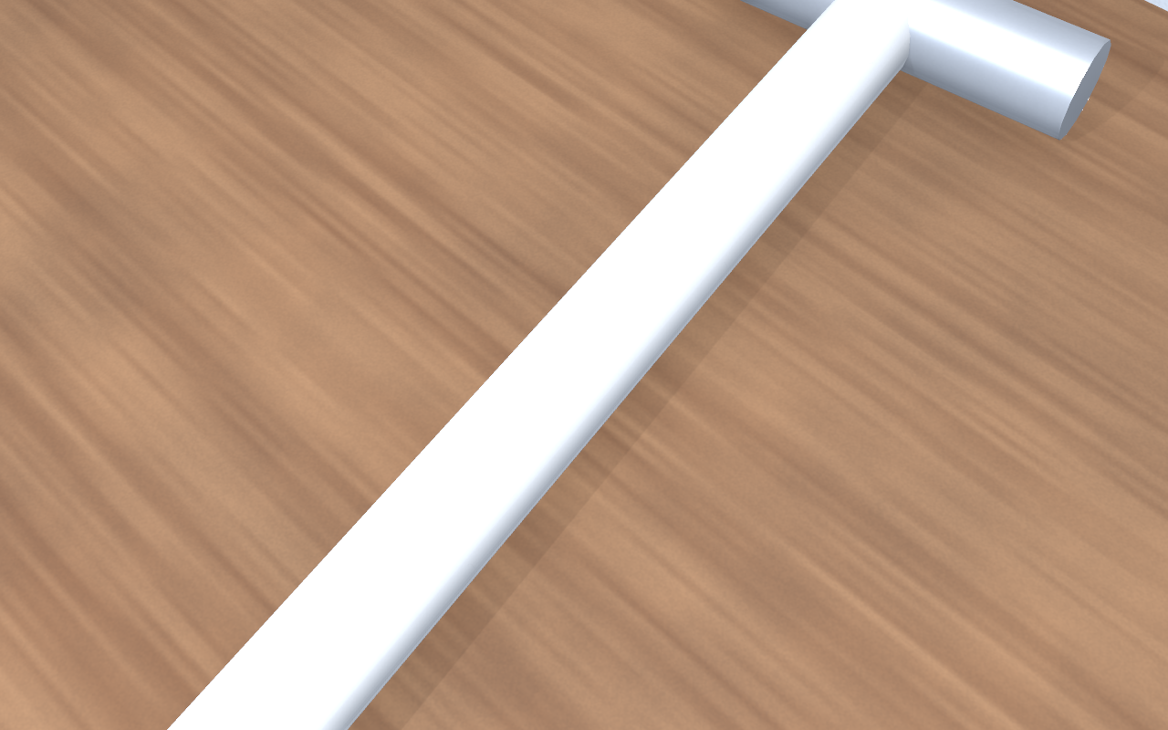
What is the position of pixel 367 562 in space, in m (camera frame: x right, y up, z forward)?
(-0.041, -0.037, 0.262)

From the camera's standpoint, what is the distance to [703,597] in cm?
28.5

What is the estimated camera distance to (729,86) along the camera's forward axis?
0.37 meters

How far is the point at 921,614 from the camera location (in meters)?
0.28

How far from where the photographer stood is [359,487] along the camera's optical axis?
0.990ft

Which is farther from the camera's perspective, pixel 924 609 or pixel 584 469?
pixel 584 469

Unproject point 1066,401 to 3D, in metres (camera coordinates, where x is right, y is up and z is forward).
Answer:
(0.108, -0.008, 0.312)

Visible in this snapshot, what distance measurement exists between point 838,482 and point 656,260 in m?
0.06

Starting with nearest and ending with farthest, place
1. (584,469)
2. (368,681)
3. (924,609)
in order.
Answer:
1. (368,681)
2. (924,609)
3. (584,469)

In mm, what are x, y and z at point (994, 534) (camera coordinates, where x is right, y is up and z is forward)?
(86, -36, 293)

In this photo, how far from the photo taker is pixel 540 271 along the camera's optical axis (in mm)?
336

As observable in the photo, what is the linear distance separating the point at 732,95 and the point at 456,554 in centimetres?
16.2

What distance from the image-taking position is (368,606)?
0.847 ft

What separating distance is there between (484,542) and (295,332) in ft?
0.27

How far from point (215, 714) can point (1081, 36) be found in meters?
0.26

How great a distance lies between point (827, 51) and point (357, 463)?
152mm

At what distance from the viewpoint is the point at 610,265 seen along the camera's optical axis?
306mm

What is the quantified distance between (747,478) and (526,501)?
51 millimetres

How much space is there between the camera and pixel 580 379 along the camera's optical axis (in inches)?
11.37

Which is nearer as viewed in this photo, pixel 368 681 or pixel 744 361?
pixel 368 681

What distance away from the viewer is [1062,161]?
35.5 cm

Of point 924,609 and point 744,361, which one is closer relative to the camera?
point 924,609

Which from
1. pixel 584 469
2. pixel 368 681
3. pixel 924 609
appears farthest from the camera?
pixel 584 469
